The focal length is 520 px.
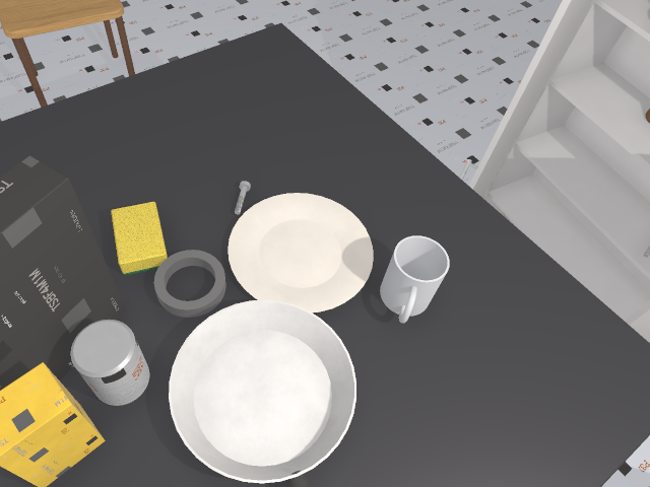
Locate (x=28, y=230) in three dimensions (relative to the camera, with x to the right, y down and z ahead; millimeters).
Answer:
(-293, -13, 495)

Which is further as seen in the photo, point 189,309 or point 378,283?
point 378,283

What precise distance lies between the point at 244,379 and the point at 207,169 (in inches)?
15.68

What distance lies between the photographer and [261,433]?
663mm

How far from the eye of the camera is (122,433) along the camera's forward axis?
64.6 centimetres

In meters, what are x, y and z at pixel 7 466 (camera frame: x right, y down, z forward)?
(-0.321, 0.226, 0.506)

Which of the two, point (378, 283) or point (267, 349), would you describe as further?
point (378, 283)

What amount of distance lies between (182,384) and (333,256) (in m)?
0.309

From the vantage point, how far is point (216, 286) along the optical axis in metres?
0.756

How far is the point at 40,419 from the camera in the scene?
0.507 meters

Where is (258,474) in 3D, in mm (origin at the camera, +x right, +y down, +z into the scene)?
(-79, 275, 612)

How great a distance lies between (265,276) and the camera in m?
0.795

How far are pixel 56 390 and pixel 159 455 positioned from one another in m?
0.174

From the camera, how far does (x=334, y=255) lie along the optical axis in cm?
83.6

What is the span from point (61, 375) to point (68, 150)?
43.4 cm

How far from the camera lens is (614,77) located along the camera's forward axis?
1522 mm

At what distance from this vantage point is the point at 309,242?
2.769 feet

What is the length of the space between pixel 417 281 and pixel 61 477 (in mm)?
512

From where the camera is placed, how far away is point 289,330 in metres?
0.743

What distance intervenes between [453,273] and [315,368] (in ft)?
0.926
